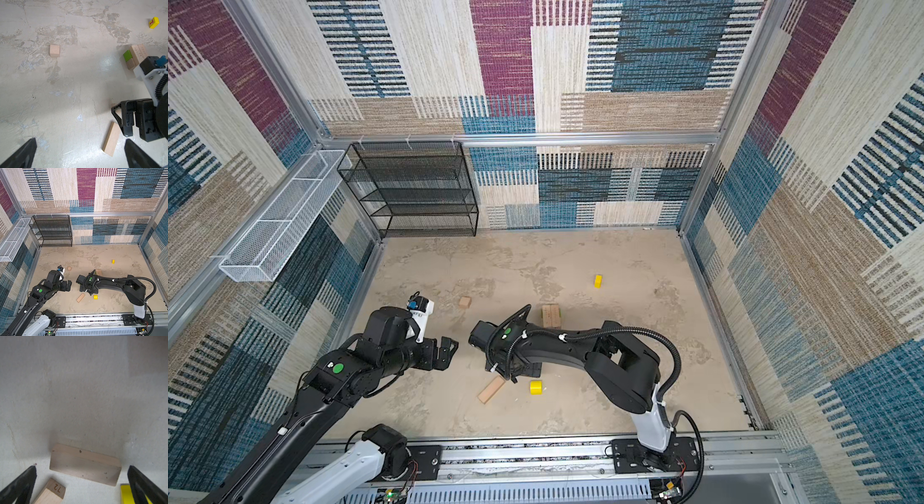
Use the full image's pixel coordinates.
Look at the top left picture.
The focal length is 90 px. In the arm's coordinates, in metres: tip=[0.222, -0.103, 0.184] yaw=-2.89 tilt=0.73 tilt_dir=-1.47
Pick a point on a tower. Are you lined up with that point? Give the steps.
Tower: at (135, 56)
Going straight down, the gripper lands at: (70, 117)
Gap right in the image ≈ 0.204 m
Gap up in the image ≈ 0.176 m
Image right, in the arm's axes = (cos(yaw), sin(yaw)) = (cos(-2.89), sin(-2.89)) = (-0.969, -0.249)
Image up, in the arm's axes = (-sin(yaw), cos(yaw)) = (0.249, -0.969)
Move = gap right × image right + gap up × image up = 0.204 × (-0.969, -0.249) + 0.176 × (0.249, -0.969) = (-0.154, -0.221) m
New position = tip + move = (0.222, -0.103) + (-0.154, -0.221) = (0.068, -0.324) m
Length of the move = √((-0.154)² + (-0.221)²) = 0.269 m
Lined up (within 0.02 m)? 0.269 ≥ 0.02, so no
